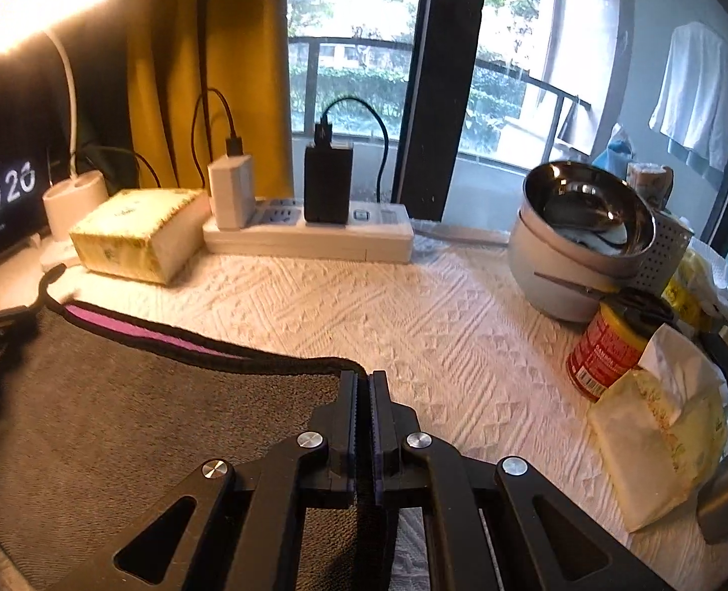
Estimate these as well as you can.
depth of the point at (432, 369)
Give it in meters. 0.185 m
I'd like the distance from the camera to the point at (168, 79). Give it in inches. 8.7 in
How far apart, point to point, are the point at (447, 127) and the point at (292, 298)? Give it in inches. 11.8 in
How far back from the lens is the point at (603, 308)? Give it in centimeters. 15.5 cm
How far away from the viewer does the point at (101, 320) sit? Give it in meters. 0.174 m
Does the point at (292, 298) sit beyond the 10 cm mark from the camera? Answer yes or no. Yes
